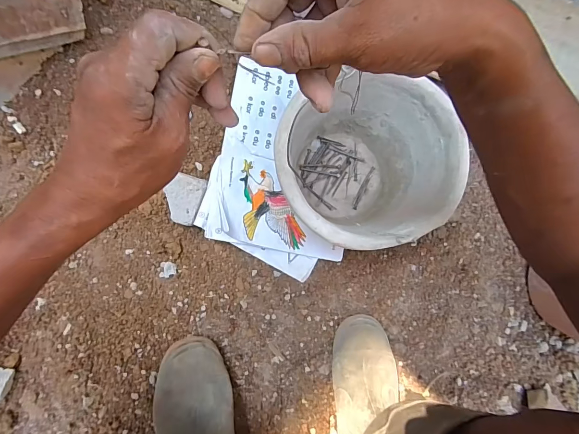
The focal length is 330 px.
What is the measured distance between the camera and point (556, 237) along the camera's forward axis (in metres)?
0.25

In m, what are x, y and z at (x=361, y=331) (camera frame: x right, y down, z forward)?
(0.115, 0.184, 0.537)

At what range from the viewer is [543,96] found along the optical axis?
18.9cm

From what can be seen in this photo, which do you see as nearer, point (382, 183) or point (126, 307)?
point (126, 307)

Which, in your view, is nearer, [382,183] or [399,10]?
[399,10]

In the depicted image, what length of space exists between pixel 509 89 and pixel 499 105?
0.01 metres

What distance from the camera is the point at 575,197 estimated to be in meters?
0.23

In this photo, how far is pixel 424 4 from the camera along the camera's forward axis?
158 mm

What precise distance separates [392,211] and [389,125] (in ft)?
0.46

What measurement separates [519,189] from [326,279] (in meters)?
0.38

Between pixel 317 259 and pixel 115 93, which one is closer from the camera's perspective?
pixel 115 93

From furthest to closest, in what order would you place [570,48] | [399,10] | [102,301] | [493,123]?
[570,48] > [102,301] > [493,123] > [399,10]

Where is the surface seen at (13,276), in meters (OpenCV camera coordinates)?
(-0.161, 0.034, 0.192)

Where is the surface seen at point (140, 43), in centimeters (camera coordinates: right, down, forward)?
(-7.7, -9.0, 17.2)

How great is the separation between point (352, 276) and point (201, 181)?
302mm

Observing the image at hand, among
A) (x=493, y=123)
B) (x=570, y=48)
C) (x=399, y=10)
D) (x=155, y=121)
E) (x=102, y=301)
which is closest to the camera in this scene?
(x=399, y=10)

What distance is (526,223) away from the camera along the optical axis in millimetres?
262

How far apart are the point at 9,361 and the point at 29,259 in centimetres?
42.0

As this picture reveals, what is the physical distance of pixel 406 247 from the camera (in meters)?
0.60

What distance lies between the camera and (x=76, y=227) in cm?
19.9

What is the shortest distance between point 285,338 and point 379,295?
7.04 inches

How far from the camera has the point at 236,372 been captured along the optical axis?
1.760 feet

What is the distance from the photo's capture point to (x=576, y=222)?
236mm
